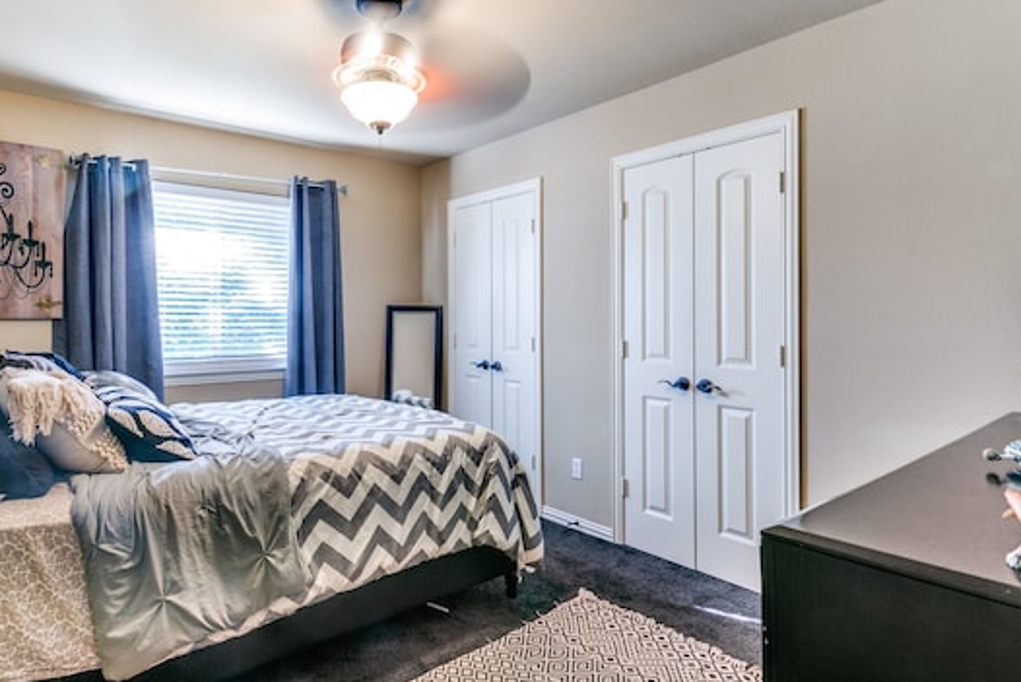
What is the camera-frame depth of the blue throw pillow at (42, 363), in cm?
240.4
